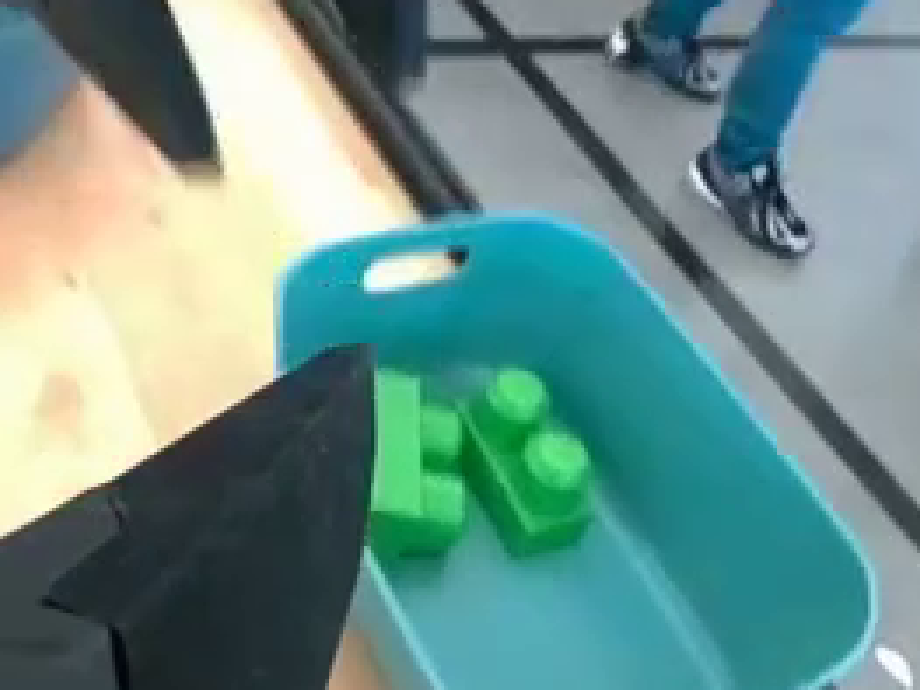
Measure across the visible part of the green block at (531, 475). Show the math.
Physical size: about 6.5 cm
Edges: (484, 390), (572, 546)
Apparent size = sqrt((572 - 484)^2 + (546 - 390)^2) = 179 px
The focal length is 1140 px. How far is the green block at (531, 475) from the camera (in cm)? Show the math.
Depth = focal length * physical size / apparent size = 1140 * 6.5 / 179 = 41.4 cm
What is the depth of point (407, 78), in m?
0.22
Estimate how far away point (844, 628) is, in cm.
34.8
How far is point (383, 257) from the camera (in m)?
0.41
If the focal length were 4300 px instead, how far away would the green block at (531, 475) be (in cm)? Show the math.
Depth = focal length * physical size / apparent size = 4300 * 6.5 / 179 = 156.1 cm
